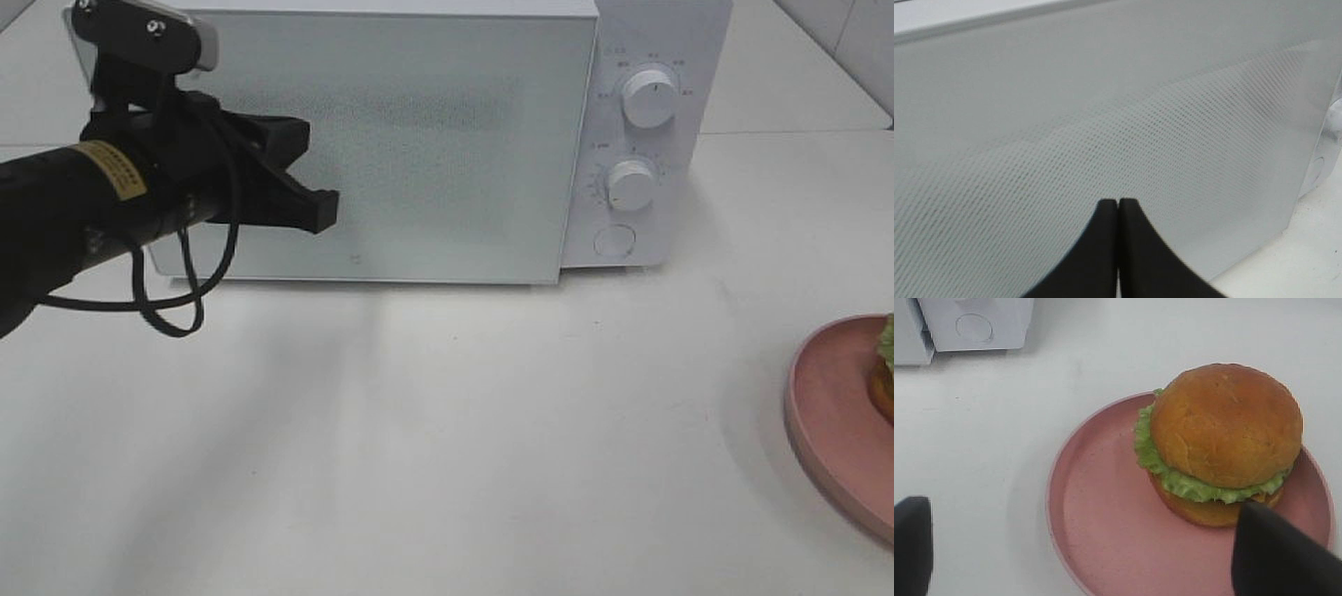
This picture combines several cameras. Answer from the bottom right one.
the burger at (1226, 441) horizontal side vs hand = right
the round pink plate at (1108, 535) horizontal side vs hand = right
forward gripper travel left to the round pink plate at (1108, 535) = 22.4 centimetres
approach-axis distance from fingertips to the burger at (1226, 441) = 19.9 centimetres
